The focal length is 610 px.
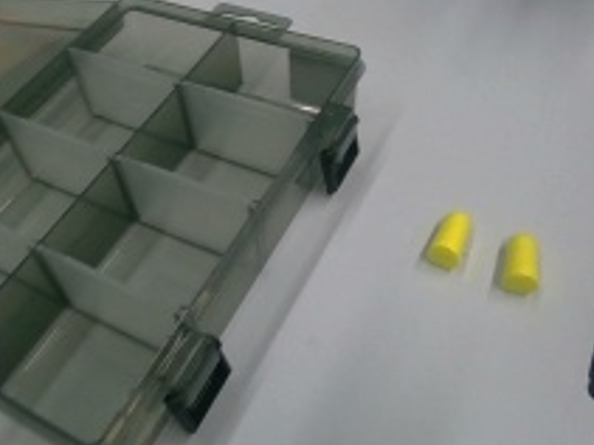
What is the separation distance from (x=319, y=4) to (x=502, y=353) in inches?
9.28

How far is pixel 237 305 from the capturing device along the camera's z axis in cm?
24.1

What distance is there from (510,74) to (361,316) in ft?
0.542

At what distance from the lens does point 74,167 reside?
0.854 ft

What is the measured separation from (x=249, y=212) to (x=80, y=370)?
88 millimetres

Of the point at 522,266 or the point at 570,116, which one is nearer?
the point at 522,266

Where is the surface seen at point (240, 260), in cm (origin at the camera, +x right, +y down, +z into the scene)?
(-2.1, 1.4, 22.1)

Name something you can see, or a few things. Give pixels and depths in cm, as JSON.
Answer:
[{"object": "box", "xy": [105, 223], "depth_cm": 24.5}]

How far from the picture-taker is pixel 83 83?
29.6 centimetres

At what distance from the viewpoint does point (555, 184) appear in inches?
11.02

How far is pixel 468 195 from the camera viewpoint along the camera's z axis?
0.909 ft

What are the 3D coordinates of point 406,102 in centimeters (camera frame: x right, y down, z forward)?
(5.4, -6.0, 31.5)

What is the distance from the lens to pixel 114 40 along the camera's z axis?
0.315 metres

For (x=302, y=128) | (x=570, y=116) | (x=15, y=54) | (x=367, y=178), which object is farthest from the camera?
(x=15, y=54)

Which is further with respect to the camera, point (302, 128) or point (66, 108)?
point (66, 108)

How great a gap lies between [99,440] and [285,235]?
123mm

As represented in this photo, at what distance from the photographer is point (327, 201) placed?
0.905ft

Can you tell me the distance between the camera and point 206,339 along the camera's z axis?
0.200 m
